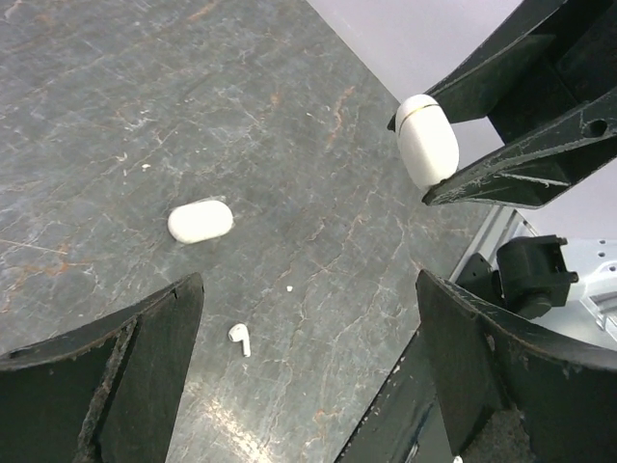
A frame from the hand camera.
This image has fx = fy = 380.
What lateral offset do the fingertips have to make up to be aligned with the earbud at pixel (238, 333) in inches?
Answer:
2.8 inches left, roughly.
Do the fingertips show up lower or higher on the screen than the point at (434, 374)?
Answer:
In the 2D image, the fingertips appear higher than the point at (434, 374).
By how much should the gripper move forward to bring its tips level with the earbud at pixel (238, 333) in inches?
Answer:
Looks like 3.0 inches.
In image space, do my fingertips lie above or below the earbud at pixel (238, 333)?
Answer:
The fingertips appear above the earbud at pixel (238, 333) in the picture.
